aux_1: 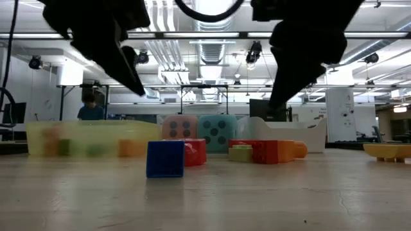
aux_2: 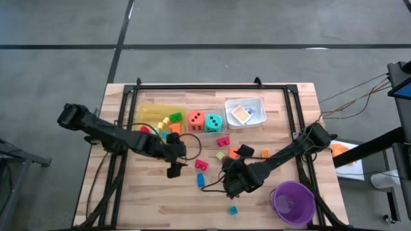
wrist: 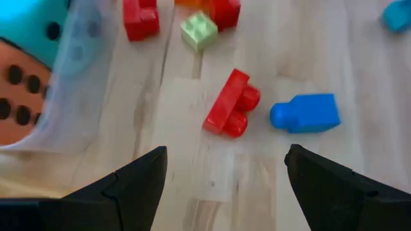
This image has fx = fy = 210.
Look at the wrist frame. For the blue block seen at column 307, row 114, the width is thirty-seven millimetres.
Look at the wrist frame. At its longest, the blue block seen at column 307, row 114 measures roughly sixty-four millimetres.
